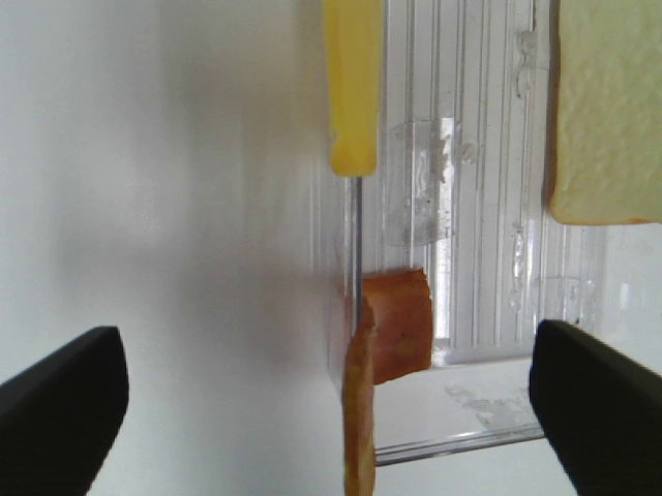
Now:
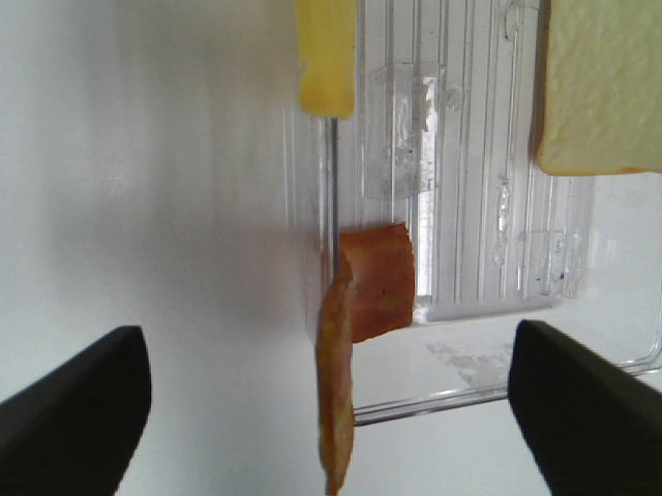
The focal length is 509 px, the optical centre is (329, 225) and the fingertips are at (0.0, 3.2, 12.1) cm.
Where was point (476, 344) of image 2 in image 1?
[493, 387]
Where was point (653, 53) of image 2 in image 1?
[655, 112]
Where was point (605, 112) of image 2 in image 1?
[613, 166]
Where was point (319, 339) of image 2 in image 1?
[345, 380]
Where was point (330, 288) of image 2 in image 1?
[354, 331]
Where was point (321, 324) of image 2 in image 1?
[347, 365]
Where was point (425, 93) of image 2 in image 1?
[442, 147]
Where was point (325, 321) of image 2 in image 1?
[351, 363]
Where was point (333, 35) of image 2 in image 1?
[360, 105]
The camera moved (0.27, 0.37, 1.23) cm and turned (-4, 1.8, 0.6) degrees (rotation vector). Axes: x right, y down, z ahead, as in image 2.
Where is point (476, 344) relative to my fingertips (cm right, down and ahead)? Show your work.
In image 1: (493, 387)
Lens distortion: small
Corrected for the turn = (493, 387) rotated by (4, -1.8, -0.6) degrees = (474, 346)
Shift in x = 474 - 476 = -2 px, too small to triangulate
Depth by eye ≈ 20.6 cm
Right of the camera = (x - centre x) × depth / focal length = (476 - 329) × 20.6 / 509 = 5.9 cm
Down from the camera = (y - centre y) × depth / focal length = (344 - 225) × 20.6 / 509 = 4.8 cm
Offset = (right, down, depth) - fingertips = (5.9, 4.8, 20.6) - (0.0, 3.2, 12.1) = (5.9, 1.6, 8.5) cm
Would the fingertips close on that exact spot? no
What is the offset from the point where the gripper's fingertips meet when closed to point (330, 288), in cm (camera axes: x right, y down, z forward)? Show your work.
In image 1: (354, 331)
Lens distortion: small
Corrected for the turn = (354, 331) rotated by (4, -1.8, -0.6) degrees = (339, 294)
Shift in x = 339 - 330 = 9 px, too small to triangulate
Depth by eye ≈ 11.3 cm
Right of the camera = (x - centre x) × depth / focal length = (330 - 329) × 11.3 / 509 = 0.0 cm
Down from the camera = (y - centre y) × depth / focal length = (288 - 225) × 11.3 / 509 = 1.4 cm
Offset = (right, down, depth) - fingertips = (0.0, 1.4, 11.3) - (0.0, 3.2, 12.1) = (0.0, -1.8, -0.8) cm
Would the fingertips close on that exact spot? no
